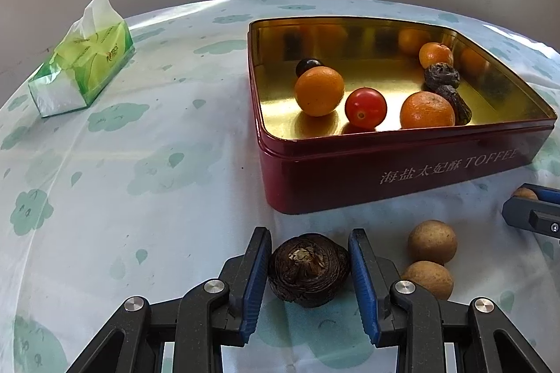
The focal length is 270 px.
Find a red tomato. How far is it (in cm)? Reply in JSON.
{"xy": [366, 107], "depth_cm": 17.8}
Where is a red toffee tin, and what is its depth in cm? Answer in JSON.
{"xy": [396, 170], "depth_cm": 13.6}
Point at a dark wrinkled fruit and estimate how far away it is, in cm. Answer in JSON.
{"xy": [308, 275], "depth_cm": 10.1}
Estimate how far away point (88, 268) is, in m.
0.108
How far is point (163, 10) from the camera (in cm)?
43.1
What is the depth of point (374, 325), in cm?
6.8
